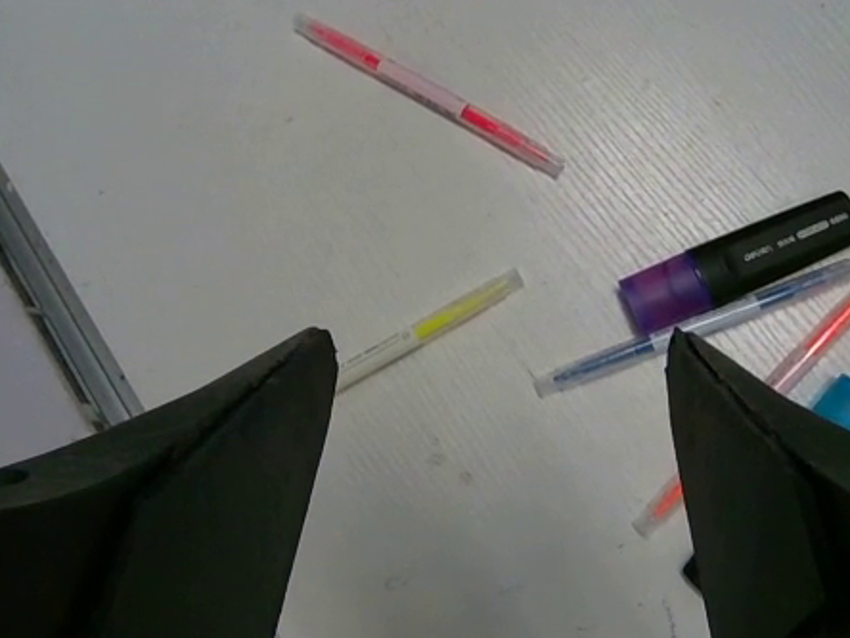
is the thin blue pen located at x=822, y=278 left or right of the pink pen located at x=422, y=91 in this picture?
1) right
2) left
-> 1
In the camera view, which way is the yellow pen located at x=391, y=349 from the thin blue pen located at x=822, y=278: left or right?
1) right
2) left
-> 2
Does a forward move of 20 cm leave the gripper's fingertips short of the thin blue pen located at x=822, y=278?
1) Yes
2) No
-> 2
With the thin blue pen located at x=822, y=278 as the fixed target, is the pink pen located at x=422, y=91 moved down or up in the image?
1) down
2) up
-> 1
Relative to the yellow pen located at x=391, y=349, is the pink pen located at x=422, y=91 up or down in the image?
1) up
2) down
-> 1
